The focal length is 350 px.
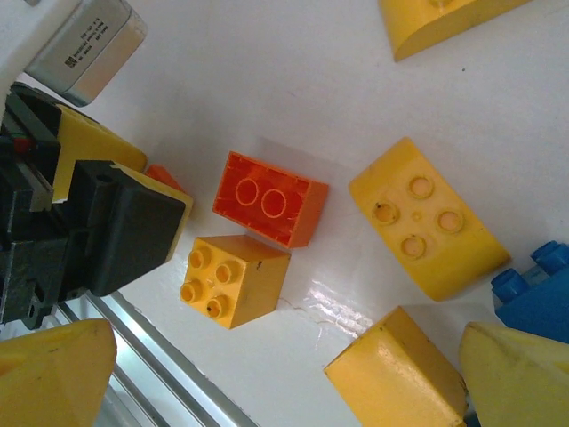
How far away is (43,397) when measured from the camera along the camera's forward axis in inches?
2.71

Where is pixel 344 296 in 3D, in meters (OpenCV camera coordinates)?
(0.029, 0.039, 0.164)

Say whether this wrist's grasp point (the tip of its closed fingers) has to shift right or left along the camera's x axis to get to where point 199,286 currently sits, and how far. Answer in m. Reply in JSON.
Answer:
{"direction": "left", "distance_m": 0.039}

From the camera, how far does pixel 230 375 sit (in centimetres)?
19.6

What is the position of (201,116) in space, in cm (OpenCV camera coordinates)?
(-4.9, -5.9, 21.1)

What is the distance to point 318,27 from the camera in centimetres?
17.3

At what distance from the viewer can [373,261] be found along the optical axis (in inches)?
6.18

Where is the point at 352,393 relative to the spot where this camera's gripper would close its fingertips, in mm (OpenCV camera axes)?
(24, 33, 35)

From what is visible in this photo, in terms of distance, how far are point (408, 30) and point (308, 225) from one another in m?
0.09

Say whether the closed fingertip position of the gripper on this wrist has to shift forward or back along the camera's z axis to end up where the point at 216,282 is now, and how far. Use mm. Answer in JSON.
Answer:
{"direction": "forward", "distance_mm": 58}

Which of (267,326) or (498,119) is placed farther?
(267,326)

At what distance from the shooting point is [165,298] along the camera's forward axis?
8.78 inches

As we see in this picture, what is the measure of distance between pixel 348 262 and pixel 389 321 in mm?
38

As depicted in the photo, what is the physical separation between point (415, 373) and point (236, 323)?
7.5cm

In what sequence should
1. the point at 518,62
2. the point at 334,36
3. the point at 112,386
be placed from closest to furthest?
the point at 518,62, the point at 334,36, the point at 112,386

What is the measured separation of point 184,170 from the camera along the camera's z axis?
21.7 cm

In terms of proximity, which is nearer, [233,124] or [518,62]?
[518,62]

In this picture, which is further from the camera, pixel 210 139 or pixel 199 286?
pixel 210 139

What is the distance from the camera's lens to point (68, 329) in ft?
0.28

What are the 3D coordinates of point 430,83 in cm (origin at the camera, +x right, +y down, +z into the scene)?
(6.2, -5.5, 14.7)

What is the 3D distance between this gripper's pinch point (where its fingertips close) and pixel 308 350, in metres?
0.09

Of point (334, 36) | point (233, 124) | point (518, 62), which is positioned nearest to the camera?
point (518, 62)

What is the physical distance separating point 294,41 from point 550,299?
156 mm

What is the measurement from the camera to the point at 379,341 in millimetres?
124

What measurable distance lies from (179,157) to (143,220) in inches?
3.01

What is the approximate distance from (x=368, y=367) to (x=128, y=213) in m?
0.11

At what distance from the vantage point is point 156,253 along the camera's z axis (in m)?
0.17
